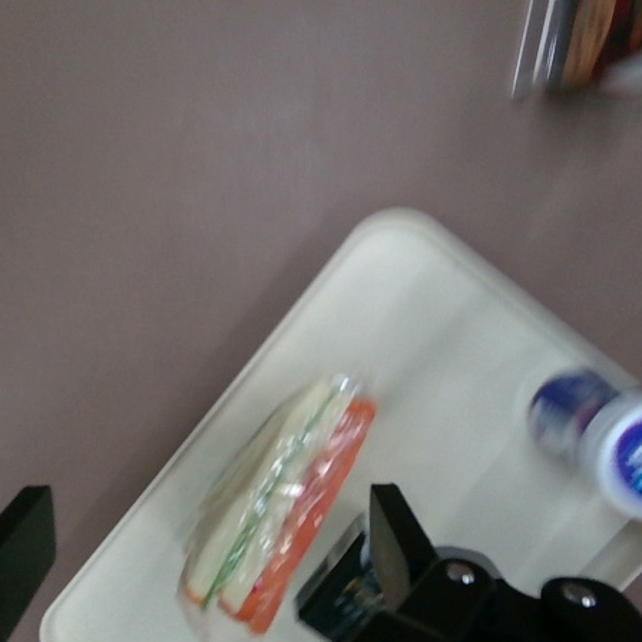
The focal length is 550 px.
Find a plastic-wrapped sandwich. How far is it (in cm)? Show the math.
Position in the image: (265, 508)
Endpoints: (214, 605), (331, 380)
Size in pixels = sqrt((331 - 214)**2 + (605 - 380)**2) = 254 px
Physical size ~ 14.2 cm
Distance = focal length * physical size / size in pixels = 550 * 14.2 / 254 = 30.7 cm
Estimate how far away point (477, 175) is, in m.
0.33
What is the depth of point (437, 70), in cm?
32.4
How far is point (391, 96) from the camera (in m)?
0.33
